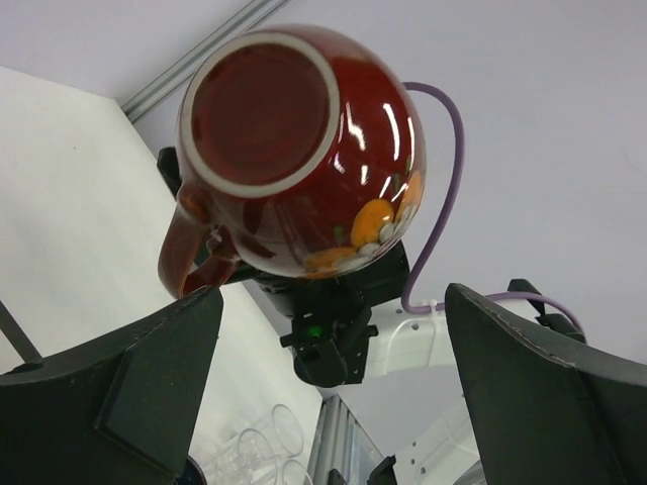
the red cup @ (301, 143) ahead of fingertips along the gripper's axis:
2 cm
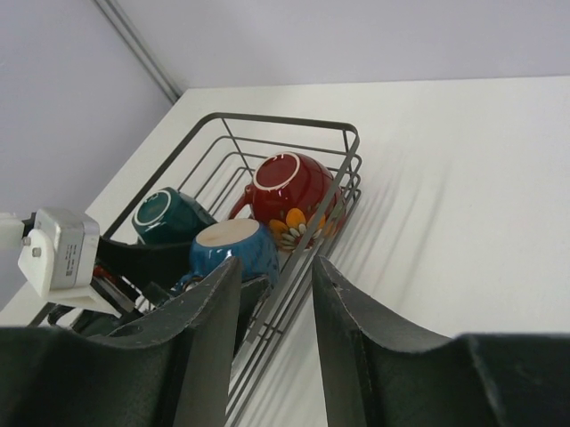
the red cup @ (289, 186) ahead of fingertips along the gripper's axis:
17 cm
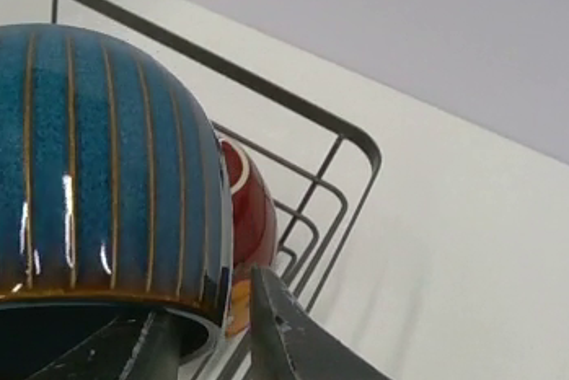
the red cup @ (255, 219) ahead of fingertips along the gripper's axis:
11 cm
